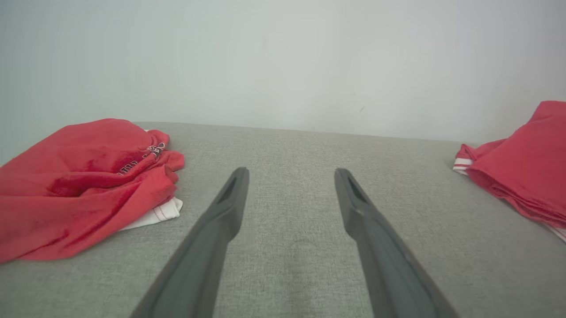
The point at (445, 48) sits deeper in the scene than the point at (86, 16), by 7.8 cm.
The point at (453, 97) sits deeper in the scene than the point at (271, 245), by 37.9 cm.
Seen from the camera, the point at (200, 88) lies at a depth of 51.3 cm.
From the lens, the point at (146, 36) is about 44.7 cm away.
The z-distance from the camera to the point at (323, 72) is 51.0 cm.
